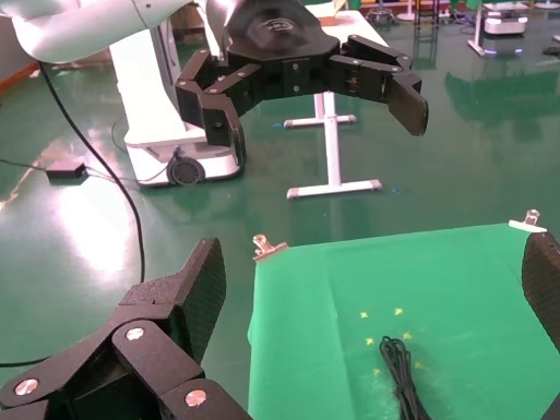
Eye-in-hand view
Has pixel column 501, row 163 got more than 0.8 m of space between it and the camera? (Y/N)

Y

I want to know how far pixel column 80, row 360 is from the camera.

0.10 m

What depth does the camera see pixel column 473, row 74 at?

2.22 m

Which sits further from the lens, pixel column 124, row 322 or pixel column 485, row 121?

Pixel column 485, row 121

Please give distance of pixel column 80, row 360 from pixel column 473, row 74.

2.43 m

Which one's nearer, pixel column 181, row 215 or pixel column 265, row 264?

Pixel column 265, row 264

